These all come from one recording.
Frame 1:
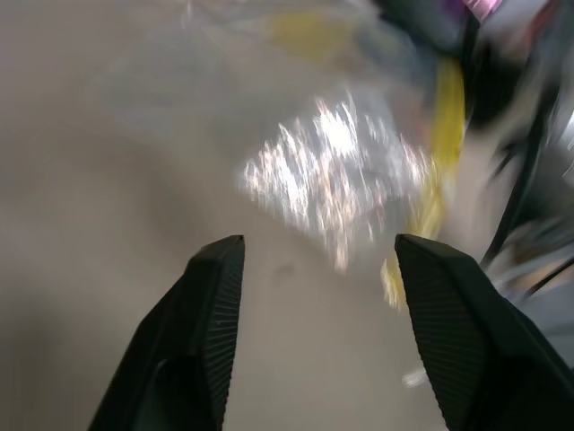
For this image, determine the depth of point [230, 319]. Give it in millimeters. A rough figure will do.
76mm
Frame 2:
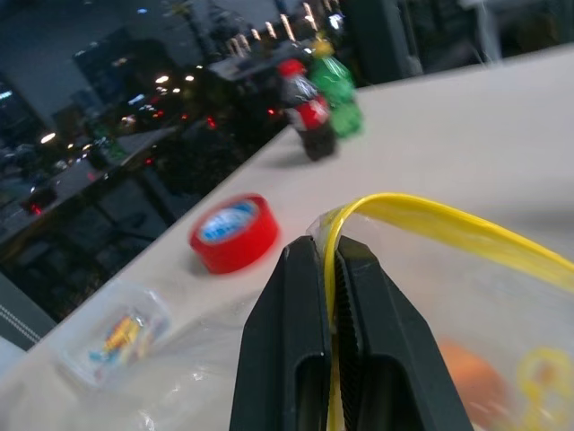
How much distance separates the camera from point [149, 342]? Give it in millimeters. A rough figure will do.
368mm
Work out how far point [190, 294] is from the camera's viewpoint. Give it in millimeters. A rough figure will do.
419mm
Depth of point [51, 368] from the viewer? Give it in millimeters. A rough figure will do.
407mm
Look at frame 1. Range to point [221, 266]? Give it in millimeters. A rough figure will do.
75mm
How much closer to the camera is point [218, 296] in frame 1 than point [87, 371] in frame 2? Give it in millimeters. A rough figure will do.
300mm
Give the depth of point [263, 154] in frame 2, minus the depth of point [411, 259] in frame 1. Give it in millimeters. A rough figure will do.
639mm
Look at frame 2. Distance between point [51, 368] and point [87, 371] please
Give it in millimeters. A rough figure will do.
75mm
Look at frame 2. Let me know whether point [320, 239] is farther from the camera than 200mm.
no
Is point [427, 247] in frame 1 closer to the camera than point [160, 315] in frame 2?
yes
